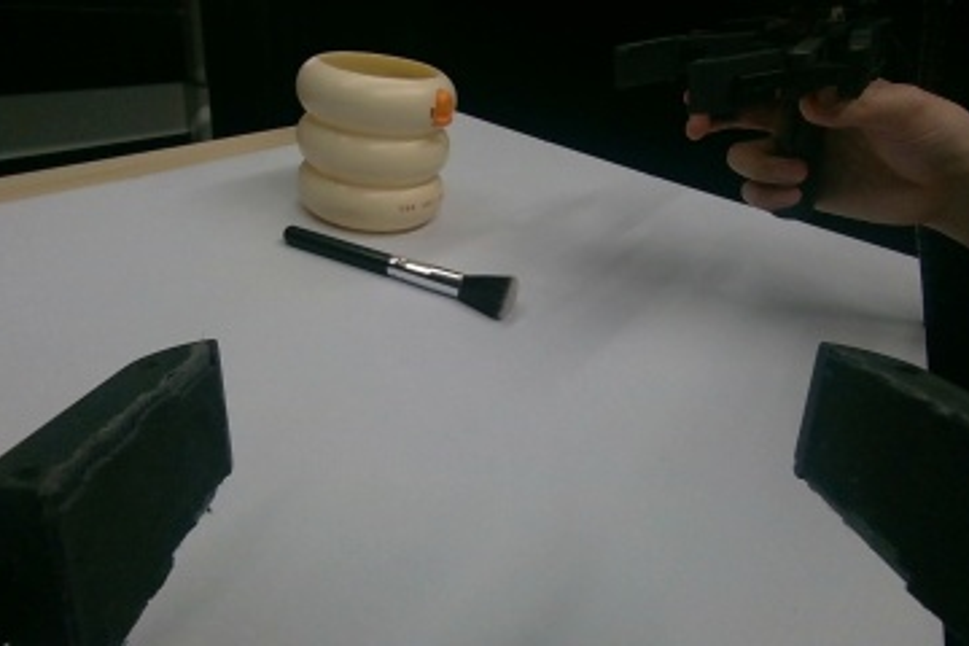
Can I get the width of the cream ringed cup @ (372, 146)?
approx. 9.7 cm
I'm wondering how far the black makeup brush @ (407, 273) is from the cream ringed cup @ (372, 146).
approx. 8.4 cm
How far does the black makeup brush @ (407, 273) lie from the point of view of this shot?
approx. 34.5 cm
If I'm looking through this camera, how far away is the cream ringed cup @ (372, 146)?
approx. 36.0 cm
